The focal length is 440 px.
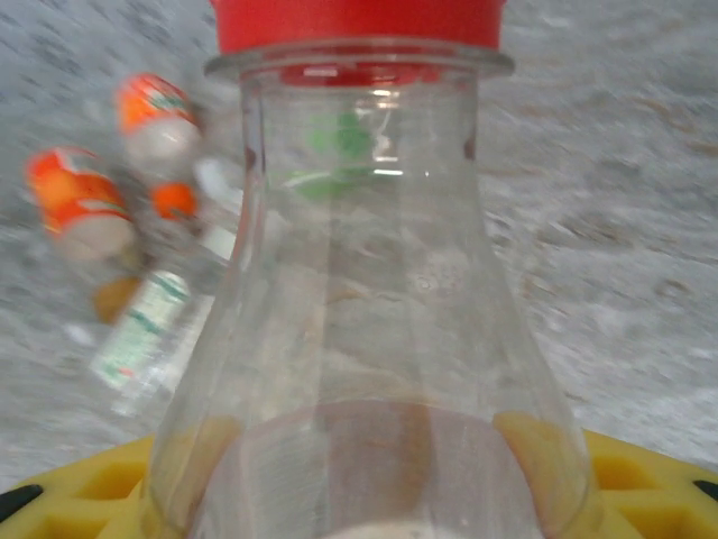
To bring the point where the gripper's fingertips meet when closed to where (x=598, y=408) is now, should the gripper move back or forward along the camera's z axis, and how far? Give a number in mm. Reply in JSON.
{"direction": "forward", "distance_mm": 144}

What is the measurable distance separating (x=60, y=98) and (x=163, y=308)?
1.212ft

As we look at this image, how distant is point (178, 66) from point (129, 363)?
307 mm

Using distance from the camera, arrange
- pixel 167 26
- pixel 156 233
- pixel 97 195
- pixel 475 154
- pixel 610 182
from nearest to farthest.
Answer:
pixel 610 182 < pixel 475 154 < pixel 97 195 < pixel 156 233 < pixel 167 26

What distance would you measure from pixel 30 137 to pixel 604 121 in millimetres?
556

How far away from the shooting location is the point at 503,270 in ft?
0.89

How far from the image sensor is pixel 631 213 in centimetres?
26.0

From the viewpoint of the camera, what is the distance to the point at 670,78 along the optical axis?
27.6cm

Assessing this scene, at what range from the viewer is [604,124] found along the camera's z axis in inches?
11.05

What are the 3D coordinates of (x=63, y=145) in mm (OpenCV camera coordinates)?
(-311, -130, 454)

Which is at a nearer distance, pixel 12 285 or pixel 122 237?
pixel 122 237

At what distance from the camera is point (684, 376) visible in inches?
9.01

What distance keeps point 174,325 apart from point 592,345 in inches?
9.84

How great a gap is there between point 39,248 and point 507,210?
0.43 metres

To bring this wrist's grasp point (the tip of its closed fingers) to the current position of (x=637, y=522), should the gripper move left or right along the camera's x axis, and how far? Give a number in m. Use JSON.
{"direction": "right", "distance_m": 0.035}

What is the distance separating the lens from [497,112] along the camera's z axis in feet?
1.01

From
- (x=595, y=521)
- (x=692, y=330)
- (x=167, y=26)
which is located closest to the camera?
(x=595, y=521)

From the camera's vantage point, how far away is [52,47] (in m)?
0.44

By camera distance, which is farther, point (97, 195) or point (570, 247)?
point (97, 195)

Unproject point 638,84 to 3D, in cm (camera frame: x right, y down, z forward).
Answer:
(18.0, -12.0, 28.1)

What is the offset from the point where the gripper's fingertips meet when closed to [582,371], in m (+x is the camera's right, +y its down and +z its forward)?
(0.124, 0.021, 0.151)

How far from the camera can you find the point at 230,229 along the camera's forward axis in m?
0.35

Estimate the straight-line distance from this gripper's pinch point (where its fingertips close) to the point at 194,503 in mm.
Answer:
42

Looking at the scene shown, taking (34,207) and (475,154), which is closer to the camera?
(475,154)

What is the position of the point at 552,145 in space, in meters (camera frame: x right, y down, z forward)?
(0.127, -0.082, 0.288)

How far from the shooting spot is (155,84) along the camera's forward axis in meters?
0.35

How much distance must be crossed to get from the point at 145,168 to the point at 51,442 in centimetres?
23.2
